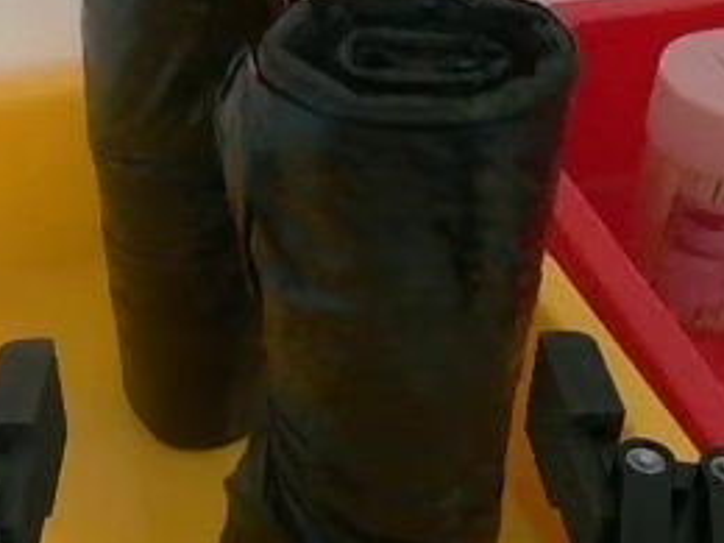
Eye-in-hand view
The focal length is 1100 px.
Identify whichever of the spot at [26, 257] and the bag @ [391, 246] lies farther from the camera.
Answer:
the spot at [26, 257]
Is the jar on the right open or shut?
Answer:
Shut, lid on
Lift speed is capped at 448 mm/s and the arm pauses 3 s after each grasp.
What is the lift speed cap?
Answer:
448 mm/s
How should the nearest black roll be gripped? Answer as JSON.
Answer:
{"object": "black roll", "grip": "around its sides", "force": "gentle but firm", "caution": "avoid tearing or unrolling it"}
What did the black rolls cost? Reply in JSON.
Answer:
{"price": null, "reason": "can't tell the price from the photo"}
